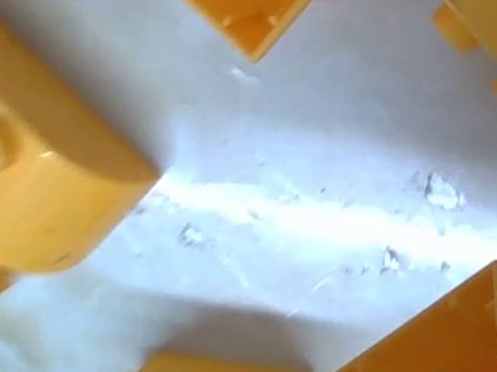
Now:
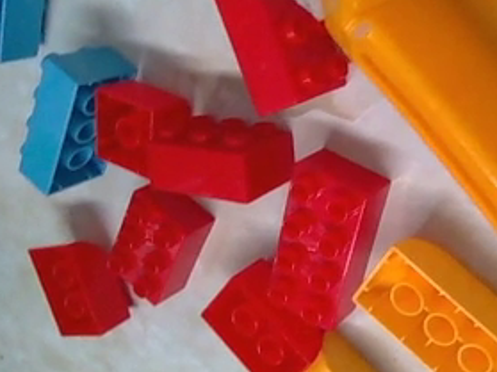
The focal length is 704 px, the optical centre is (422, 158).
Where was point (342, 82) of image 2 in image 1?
out of view
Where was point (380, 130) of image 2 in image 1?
out of view
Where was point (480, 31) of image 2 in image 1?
out of view
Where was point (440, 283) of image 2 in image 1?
out of view
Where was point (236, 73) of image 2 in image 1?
out of view
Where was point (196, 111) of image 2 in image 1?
out of view
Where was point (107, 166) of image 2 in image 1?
out of view
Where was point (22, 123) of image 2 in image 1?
out of view
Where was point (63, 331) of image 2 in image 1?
out of view
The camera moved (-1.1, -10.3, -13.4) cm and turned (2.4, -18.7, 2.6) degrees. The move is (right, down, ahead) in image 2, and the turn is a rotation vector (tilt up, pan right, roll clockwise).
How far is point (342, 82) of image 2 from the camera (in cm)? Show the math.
In image 1: out of view, so can't triangulate
Depth ≈ 25.8 cm
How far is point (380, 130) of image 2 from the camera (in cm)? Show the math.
In image 1: out of view, so can't triangulate
Depth ≈ 26.0 cm
